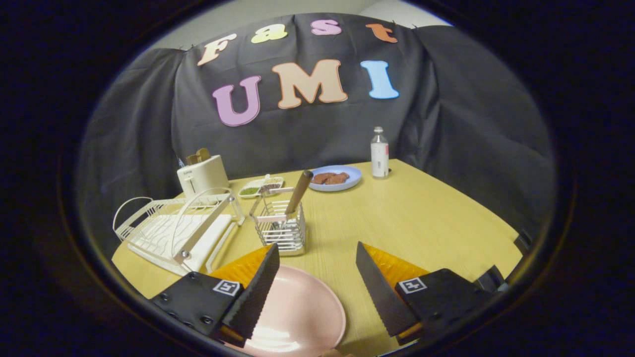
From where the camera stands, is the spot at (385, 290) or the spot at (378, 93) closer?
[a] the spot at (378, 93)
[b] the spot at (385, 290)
b
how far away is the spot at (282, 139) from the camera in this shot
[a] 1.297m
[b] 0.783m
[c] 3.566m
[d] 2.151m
b
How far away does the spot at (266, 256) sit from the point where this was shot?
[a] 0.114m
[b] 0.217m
a
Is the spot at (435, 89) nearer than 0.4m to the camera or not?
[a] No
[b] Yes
a
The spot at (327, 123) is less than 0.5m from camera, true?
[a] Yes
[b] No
b
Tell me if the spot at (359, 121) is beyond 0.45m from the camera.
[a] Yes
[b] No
a
